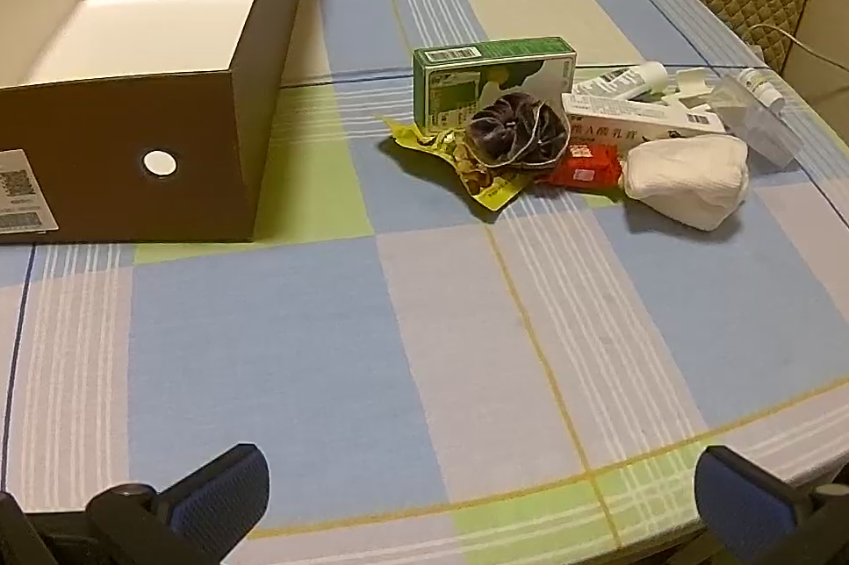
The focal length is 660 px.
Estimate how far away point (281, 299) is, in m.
0.335
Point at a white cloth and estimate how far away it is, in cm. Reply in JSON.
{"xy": [692, 180], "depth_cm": 37.8}
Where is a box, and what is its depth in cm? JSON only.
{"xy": [97, 93], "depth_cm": 26.1}
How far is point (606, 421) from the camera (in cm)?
31.7
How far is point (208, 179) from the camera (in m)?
0.316
